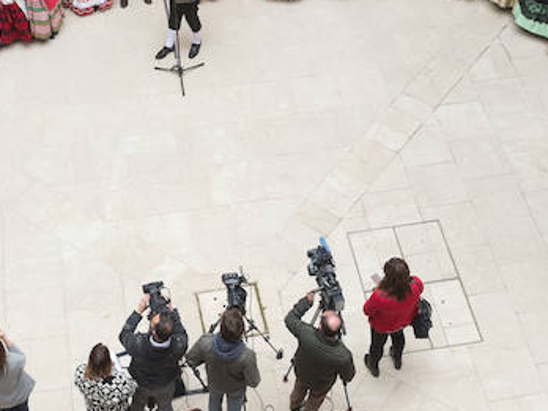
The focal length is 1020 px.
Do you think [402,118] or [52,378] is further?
[402,118]

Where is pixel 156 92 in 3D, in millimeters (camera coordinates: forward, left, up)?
(9693, 1116, 1076)

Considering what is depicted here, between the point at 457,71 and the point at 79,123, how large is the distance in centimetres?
365

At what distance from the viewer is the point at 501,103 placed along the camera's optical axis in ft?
31.8

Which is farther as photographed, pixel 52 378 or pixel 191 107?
pixel 191 107

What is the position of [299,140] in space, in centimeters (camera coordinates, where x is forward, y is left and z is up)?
(930, -23, 59)

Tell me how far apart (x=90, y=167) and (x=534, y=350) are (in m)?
4.05

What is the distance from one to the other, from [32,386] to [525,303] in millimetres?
3901

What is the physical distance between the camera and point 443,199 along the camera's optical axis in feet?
29.2

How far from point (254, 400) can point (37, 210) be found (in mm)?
2619

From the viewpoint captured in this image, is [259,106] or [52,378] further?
[259,106]

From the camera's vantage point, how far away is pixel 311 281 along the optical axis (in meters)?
8.19

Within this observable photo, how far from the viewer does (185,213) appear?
8.66 metres

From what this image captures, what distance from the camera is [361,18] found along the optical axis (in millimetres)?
10520

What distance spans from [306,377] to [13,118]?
418cm

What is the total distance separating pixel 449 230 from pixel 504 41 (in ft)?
8.47

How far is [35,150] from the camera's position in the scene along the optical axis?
9148mm

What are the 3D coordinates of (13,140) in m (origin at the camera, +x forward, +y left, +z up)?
(9.22, 2.37, 0.59)

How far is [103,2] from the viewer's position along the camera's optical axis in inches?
409

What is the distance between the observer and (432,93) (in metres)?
9.76

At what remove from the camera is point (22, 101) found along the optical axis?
9558 mm
